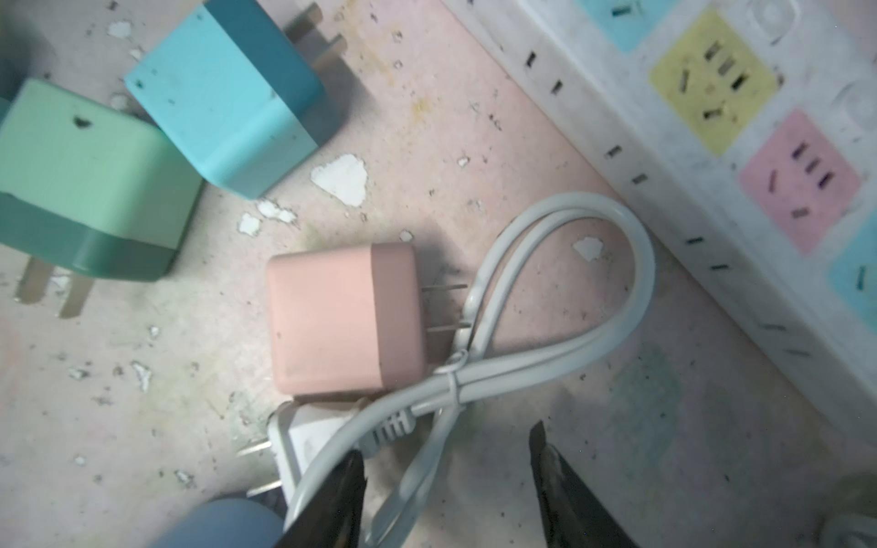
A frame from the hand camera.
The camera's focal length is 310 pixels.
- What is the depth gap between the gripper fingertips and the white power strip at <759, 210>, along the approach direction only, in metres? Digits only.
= 0.039
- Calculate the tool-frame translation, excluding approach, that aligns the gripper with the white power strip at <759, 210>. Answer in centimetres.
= 10.3 right, then 6.3 up
